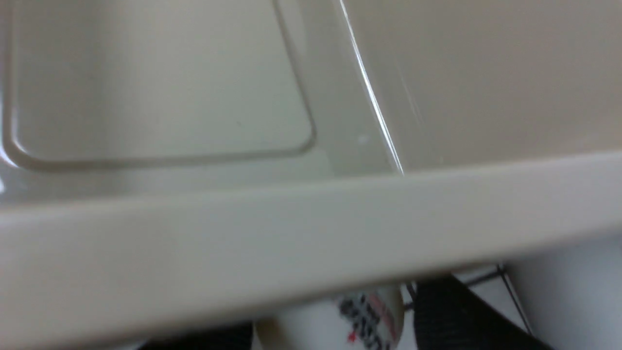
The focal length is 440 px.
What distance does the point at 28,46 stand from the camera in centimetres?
14.7

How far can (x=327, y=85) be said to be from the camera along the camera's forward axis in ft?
0.61

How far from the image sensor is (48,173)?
131 mm

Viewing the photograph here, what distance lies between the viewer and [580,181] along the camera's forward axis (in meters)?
0.08

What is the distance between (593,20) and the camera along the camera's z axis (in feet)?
0.42

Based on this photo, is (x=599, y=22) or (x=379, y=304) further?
(x=599, y=22)

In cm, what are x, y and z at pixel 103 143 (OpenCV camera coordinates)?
(-6.9, -1.3, 14.1)

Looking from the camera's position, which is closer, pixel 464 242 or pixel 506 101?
pixel 464 242

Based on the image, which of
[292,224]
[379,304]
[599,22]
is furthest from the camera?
[599,22]

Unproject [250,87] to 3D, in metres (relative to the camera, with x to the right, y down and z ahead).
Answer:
(-0.028, -0.037, 0.172)

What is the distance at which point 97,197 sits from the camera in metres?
0.13

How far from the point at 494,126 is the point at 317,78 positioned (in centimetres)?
7.5

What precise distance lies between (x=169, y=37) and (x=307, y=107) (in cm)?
5.9

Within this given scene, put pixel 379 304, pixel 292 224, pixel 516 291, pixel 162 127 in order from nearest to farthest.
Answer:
1. pixel 292 224
2. pixel 379 304
3. pixel 162 127
4. pixel 516 291

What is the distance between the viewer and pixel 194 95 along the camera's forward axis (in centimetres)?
16.1

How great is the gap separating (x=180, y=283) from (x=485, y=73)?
14.5 centimetres

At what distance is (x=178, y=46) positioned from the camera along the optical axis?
0.555 feet

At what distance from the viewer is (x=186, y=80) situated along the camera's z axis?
0.536 feet

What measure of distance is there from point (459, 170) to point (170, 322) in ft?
0.15

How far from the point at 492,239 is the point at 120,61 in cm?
14.3

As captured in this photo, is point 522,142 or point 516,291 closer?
point 522,142

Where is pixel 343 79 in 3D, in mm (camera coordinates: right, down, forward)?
(10, -45, 192)
